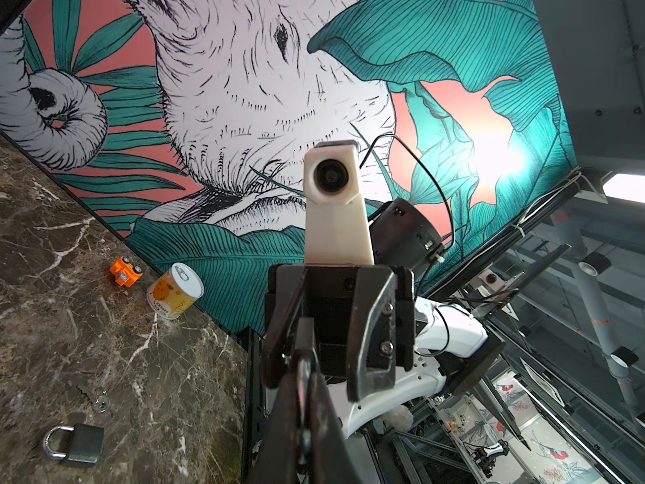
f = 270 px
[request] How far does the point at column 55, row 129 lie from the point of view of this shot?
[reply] roughly 0.479 m
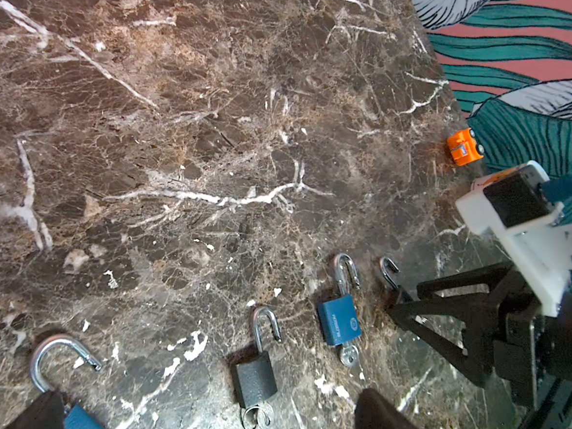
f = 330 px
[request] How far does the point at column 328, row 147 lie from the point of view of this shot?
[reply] roughly 0.377 m
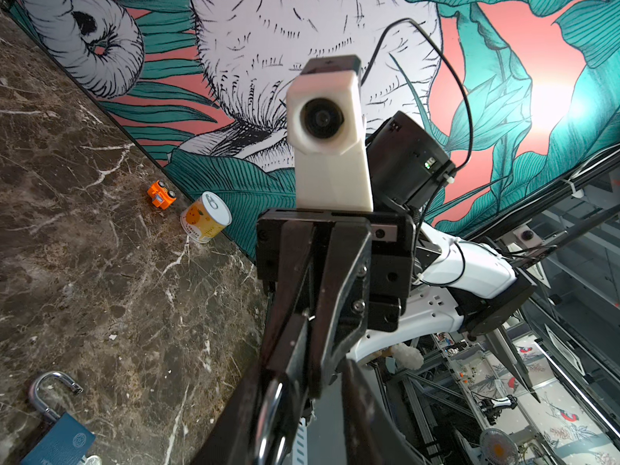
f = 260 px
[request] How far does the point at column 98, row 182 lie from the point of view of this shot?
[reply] roughly 0.384 m
